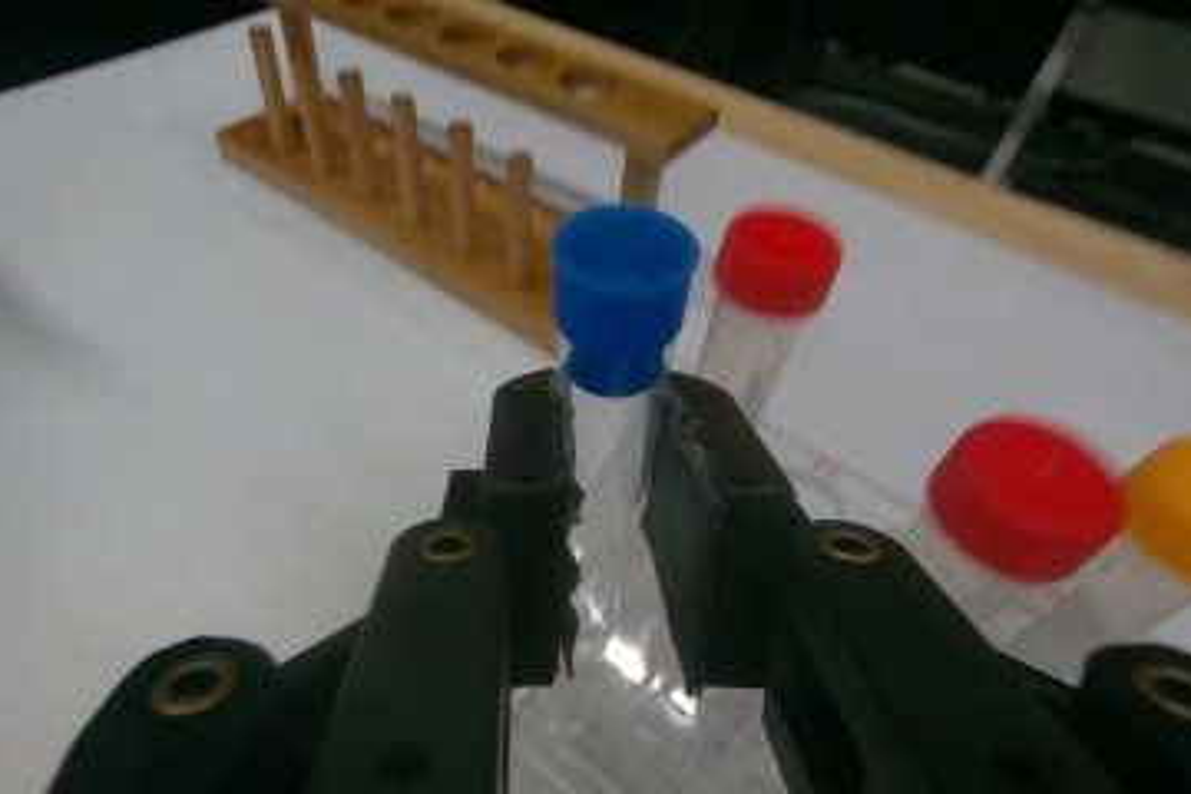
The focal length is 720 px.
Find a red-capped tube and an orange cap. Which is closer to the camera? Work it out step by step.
Red-capped tube: at (769, 299), depth ≈ 12.5 cm
Orange cap: at (1186, 504), depth ≈ 10.0 cm
Compare the depths: 10.0 < 12.5
Closer: orange cap
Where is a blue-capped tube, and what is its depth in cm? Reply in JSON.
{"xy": [620, 332], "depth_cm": 6.5}
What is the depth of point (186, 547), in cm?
22.1
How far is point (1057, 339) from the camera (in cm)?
30.5
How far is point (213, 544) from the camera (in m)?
0.222
